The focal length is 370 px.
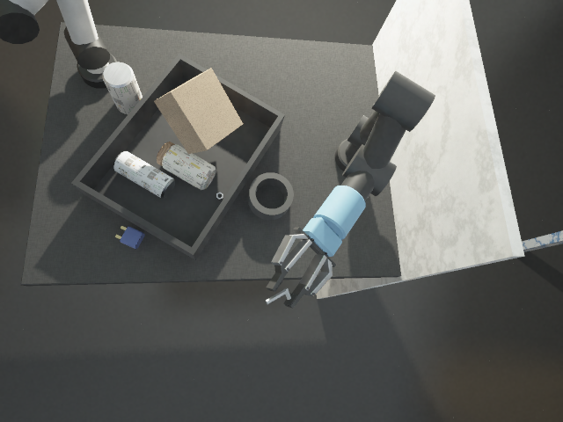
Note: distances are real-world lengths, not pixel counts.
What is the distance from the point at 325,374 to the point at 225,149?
121.5 centimetres

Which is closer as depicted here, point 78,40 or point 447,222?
point 447,222

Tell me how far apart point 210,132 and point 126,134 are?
0.223 meters

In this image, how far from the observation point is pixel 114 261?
32.54 inches

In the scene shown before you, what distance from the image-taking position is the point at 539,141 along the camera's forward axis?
222.7cm

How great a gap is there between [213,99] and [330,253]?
415mm

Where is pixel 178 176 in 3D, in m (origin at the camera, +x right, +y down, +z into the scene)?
(-0.240, -0.081, 0.865)

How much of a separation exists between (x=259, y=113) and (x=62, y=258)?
56.4cm

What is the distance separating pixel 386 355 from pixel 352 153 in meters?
1.215

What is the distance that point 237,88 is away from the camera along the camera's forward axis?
907 mm

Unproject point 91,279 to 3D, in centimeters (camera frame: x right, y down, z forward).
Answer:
(-41.4, 14.8, 80.9)

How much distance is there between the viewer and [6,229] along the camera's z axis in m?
1.658

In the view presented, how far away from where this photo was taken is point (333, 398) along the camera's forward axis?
5.454 feet

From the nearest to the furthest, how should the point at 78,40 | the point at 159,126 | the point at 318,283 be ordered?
the point at 318,283 < the point at 78,40 < the point at 159,126

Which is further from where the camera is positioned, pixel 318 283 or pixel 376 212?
pixel 376 212

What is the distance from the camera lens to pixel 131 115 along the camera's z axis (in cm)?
84.8

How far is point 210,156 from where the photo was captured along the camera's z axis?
92.5 centimetres

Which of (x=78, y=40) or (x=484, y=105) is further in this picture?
(x=78, y=40)

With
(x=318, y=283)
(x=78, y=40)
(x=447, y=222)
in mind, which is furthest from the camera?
(x=78, y=40)

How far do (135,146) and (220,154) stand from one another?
203 millimetres

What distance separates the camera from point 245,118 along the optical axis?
3.178 ft

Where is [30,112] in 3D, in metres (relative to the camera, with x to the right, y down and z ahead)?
(-1.228, -0.480, 1.821)

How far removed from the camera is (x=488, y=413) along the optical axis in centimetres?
174.3
